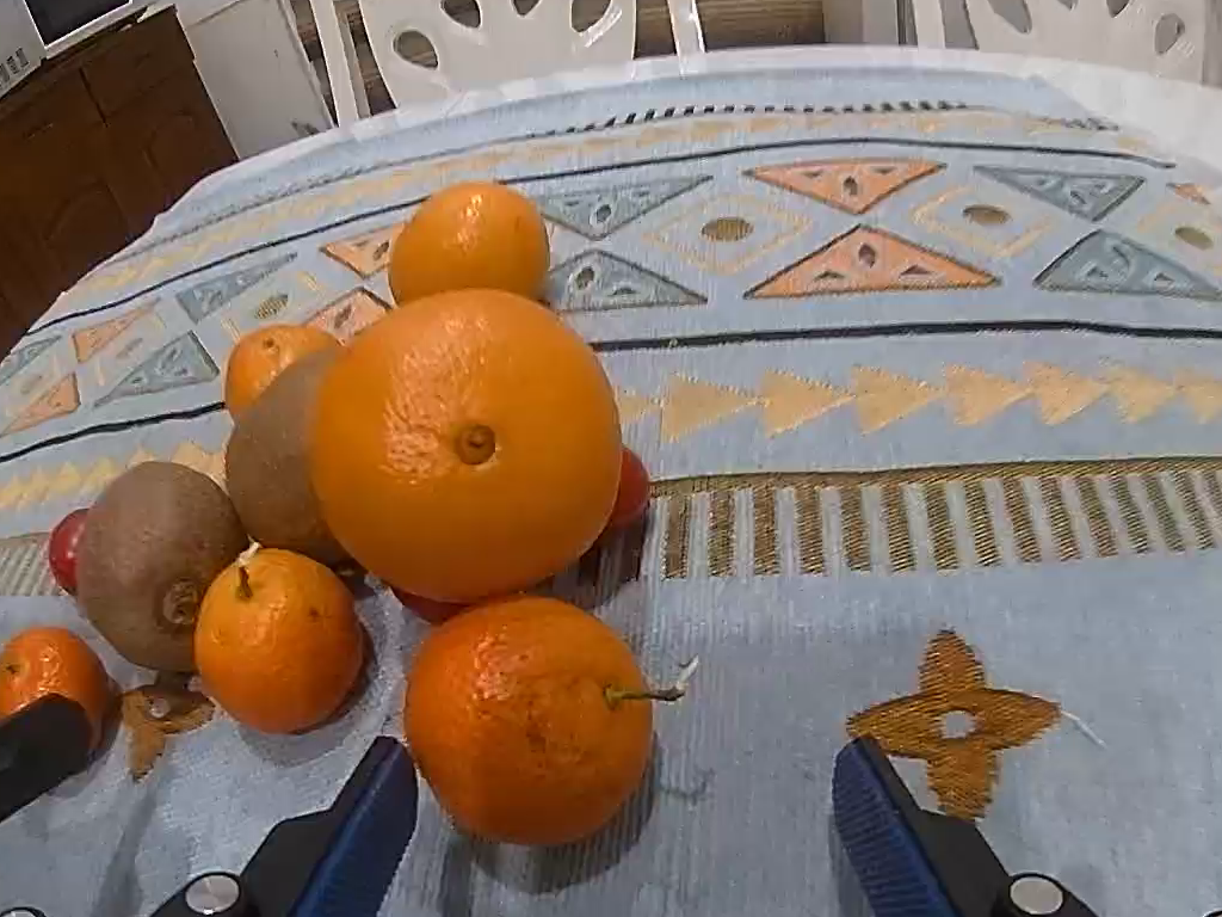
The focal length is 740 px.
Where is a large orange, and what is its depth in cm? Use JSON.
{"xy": [466, 450], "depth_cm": 11.5}
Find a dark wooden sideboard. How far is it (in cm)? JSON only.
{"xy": [35, 208], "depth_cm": 93.7}
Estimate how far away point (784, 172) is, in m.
0.27
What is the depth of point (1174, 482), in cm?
15.6
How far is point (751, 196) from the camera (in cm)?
26.4
